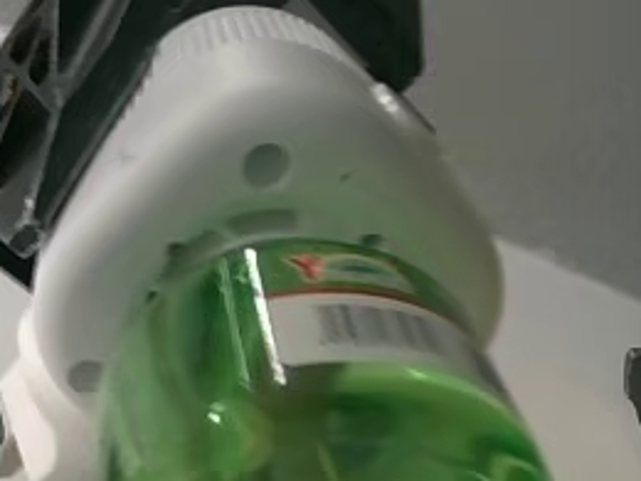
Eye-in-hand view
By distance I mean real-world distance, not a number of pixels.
Next, the distance between the spot at pixel [311, 112] and the spot at pixel [457, 213]. -> 1.0 inches.
Distance from camera to the spot at pixel [203, 282]: does it exceed 3.1 inches? -> Yep.
In the actual world, the spot at pixel [50, 432] is how far from the spot at pixel [390, 339]? -> 2.5 inches.
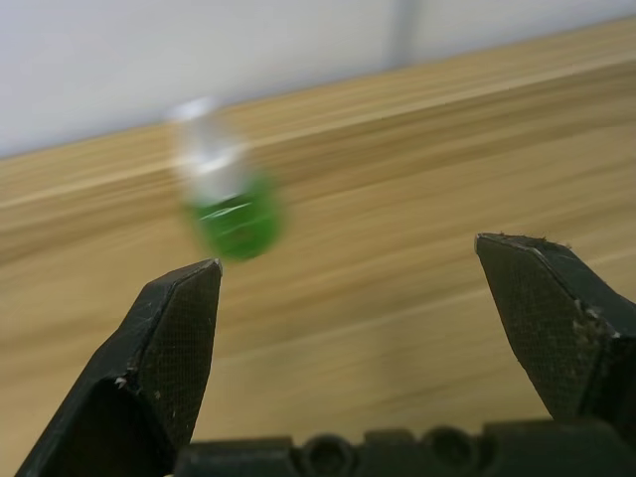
Next, the distance between the spot at pixel [507, 299] and the spot at pixel [180, 312]. -> 2.8 inches.
Distance from camera to the spot at pixel [551, 410]: does it exceed 2 inches? -> Yep.
In the actual world, the spot at pixel [207, 301] is how far from the spot at pixel [569, 403]? -> 3.0 inches.
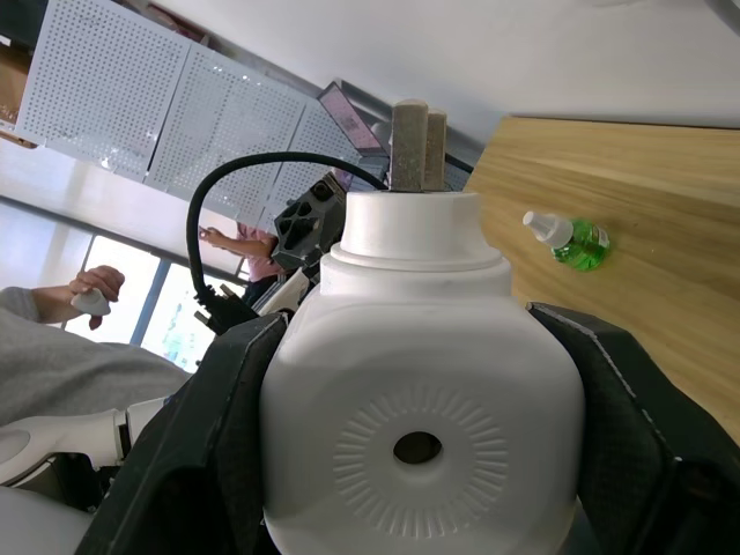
Next, the distance between the spot at pixel [250, 533] and the spot at pixel [482, 27]. -> 17.1 inches.
Distance from camera to the spot at pixel [269, 352]: does it exceed 8 inches? -> Nope.
In the actual world, the spot at pixel [49, 75] is how far from the spot at pixel [269, 352]? -> 65.4 inches.
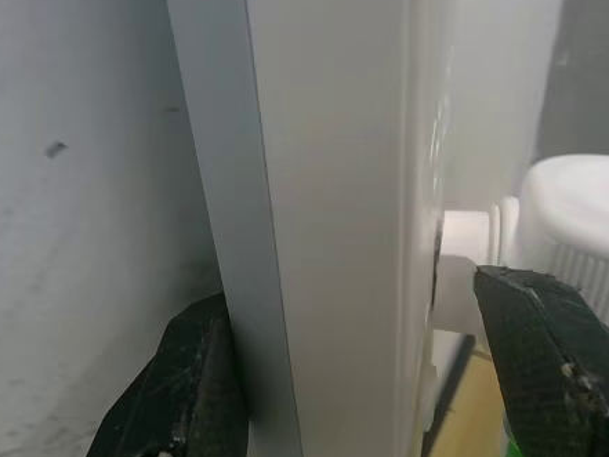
Next, the distance between the spot at pixel [145, 304] and the spot at pixel [6, 351]. -> 1.0 inches.
Distance from camera to the spot at pixel [145, 304]: does it exceed 2 inches? -> Yep.
In the actual world, the spot at pixel [322, 347] is how far from the spot at pixel [265, 66]? -> 1.6 inches.
